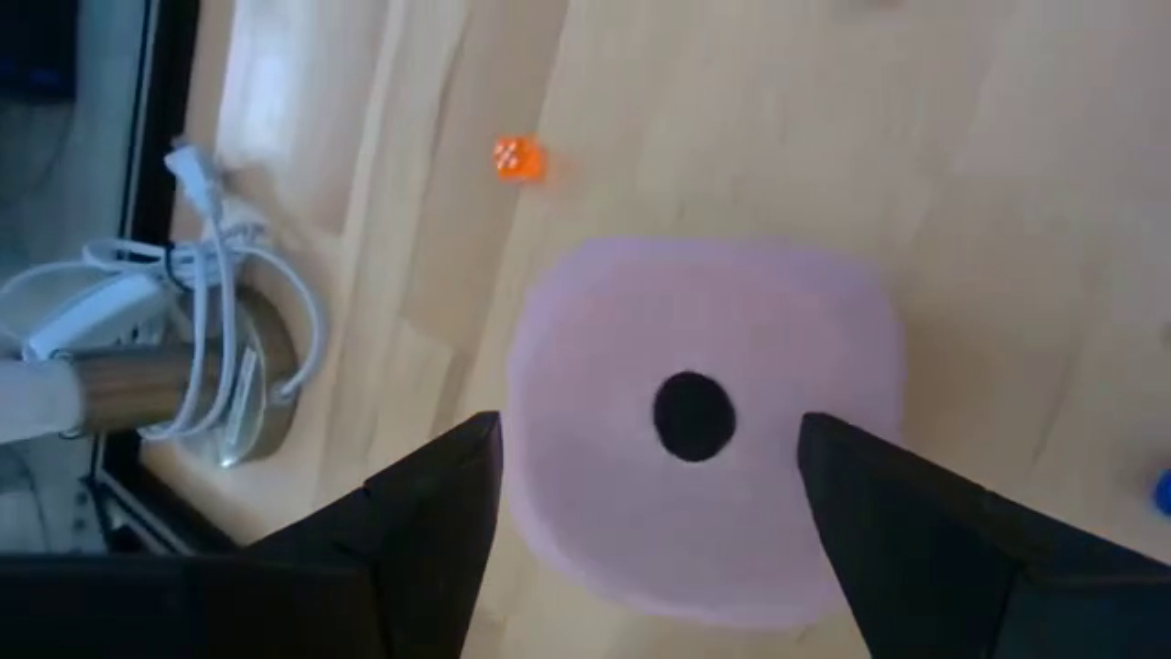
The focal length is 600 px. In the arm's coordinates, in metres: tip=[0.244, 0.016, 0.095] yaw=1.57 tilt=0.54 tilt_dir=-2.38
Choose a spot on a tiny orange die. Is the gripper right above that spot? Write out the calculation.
Tiny orange die: pixel (518, 160)
Where the gripper would land: (730, 402)
Error right in the picture ≈ -0.073 m
Error up in the picture ≈ 0.087 m
Picture right, in the arm's axes = (cos(yaw), sin(yaw)) = (cos(1.57), sin(1.57)) = (0.001, 1.000)
Picture up, in the arm's axes = (-sin(yaw), cos(yaw)) = (-1.000, 0.001)
Move = error right × picture right + error up × picture up = -0.073 × (0.001, 1.000) + 0.087 × (-1.000, 0.001) = (-0.087, -0.073) m
Goal = tip + move = (0.244, 0.016) + (-0.087, -0.073) = (0.157, -0.057) m
Distance to move = √((-0.087)² + (-0.073)²) = 0.114 m
Lined up (within 0.02 m)? 0.114 ≥ 0.02, so no
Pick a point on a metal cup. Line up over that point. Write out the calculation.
Metal cup: pixel (174, 383)
Where the gripper would land: (730, 402)
Error right in the picture ≈ -0.234 m
Error up in the picture ≈ 0.004 m
Picture right, in the arm's axes = (cos(yaw), sin(yaw)) = (cos(1.57), sin(1.57)) = (0.001, 1.000)
Picture up, in the arm's axes = (-sin(yaw), cos(yaw)) = (-1.000, 0.001)
Move = error right × picture right + error up × picture up = -0.234 × (0.001, 1.000) + 0.004 × (-1.000, 0.001) = (-0.004, -0.234) m
Goal = tip + move = (0.244, 0.016) + (-0.004, -0.234) = (0.240, -0.218) m
Distance to move = √((-0.004)² + (-0.234)²) = 0.234 m
Already lined up (within 0.02 m)? 0.234 ≥ 0.02, so no
